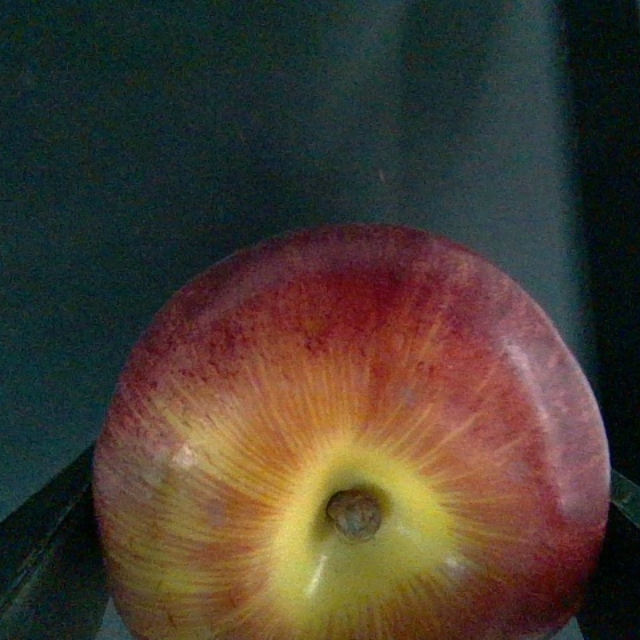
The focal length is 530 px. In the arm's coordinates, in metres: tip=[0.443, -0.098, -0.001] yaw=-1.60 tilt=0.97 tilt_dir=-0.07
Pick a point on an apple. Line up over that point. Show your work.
Apple: at (352, 442)
Where the gripper would land: (330, 445)
Offset right in the picture: about -0.003 m
Offset up in the picture: about -0.008 m
Picture right, in the arm's axes = (cos(yaw), sin(yaw)) = (cos(-1.60), sin(-1.60)) = (-0.029, -1.000)
Picture up, in the arm's axes = (-sin(yaw), cos(yaw)) = (1.000, -0.029)
Move = offset right * picture right + offset up * picture up = -0.003 * (-0.029, -1.000) + (-0.008) * (1.000, -0.029) = (-0.008, 0.003) m
New position = tip + move = (0.443, -0.098) + (-0.008, 0.003) = (0.435, -0.095) m
Distance to move = sqrt((-0.008)^2 + 0.003^2) = 0.009 m
Lined up to begin with (within 0.02 m)? 0.009 < 0.02, so yes
